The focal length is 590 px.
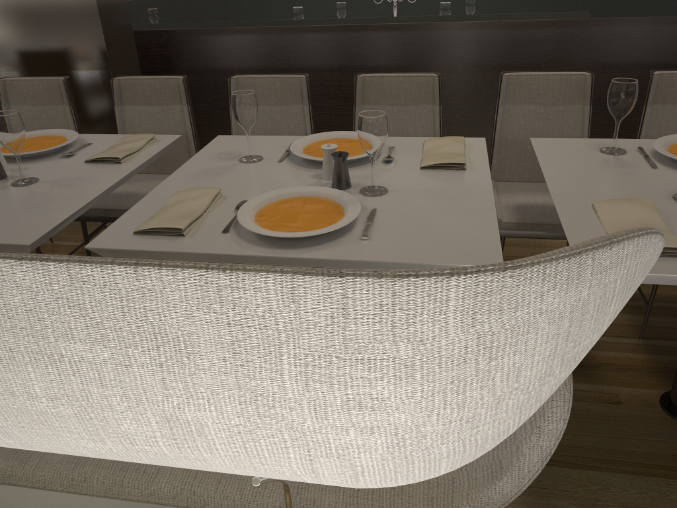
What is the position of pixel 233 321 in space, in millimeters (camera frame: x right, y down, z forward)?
(-119, 104, 659)

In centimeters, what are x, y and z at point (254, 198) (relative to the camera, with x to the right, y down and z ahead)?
(-23, -9, 160)

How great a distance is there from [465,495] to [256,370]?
0.63 metres

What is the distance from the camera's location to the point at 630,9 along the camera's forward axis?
198 inches

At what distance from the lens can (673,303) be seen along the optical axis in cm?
244

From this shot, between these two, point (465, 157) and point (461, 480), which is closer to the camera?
point (461, 480)

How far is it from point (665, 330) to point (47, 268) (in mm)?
2293

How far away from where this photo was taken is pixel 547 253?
0.64 m

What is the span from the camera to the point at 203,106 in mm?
3776

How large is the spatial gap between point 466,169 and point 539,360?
46.6 inches

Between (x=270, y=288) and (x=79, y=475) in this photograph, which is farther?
(x=79, y=475)

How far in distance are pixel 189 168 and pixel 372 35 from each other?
6.09 ft

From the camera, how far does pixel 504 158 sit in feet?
8.14

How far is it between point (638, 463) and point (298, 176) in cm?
132

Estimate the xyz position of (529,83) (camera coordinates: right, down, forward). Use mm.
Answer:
(771, -589, 2359)

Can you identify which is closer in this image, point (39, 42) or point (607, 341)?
point (607, 341)

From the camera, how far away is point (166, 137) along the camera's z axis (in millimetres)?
2277

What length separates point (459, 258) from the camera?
4.31 feet

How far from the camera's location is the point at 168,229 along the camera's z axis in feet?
4.88

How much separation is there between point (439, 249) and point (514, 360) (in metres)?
0.69

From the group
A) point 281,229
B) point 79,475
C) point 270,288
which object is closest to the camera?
point 270,288

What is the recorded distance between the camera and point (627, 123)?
3.36 metres

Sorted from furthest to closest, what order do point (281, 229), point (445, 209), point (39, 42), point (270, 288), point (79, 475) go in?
1. point (39, 42)
2. point (445, 209)
3. point (281, 229)
4. point (79, 475)
5. point (270, 288)
